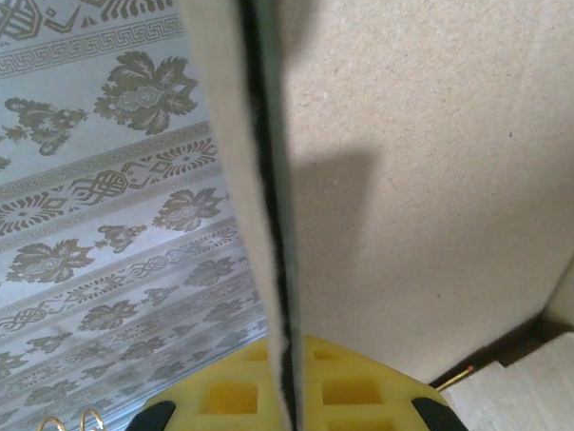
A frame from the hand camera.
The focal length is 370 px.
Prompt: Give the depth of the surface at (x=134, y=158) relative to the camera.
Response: about 11.9in

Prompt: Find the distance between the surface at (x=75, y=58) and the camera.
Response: about 8.9in

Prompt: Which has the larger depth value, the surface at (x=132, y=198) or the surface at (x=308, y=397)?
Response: the surface at (x=132, y=198)

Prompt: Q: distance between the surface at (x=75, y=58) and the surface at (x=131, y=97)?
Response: about 1.7in

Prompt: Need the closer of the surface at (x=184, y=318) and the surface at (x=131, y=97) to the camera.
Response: the surface at (x=131, y=97)

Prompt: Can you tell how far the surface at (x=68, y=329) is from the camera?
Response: about 17.3in

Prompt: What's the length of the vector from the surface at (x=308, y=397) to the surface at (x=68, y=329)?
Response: about 18.6in

